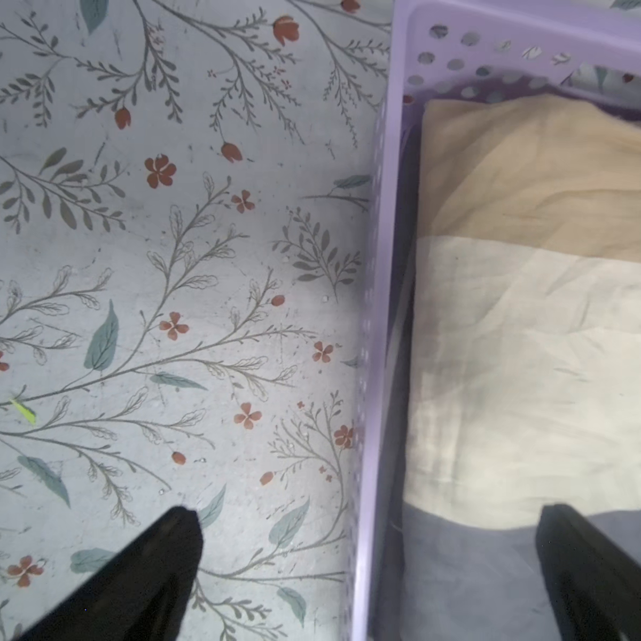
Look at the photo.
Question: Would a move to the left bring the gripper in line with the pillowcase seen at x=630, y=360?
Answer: no

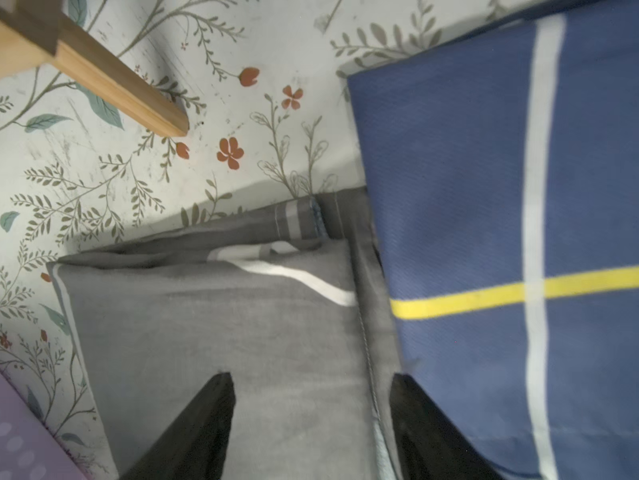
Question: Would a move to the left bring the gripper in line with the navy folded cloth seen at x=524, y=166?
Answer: no

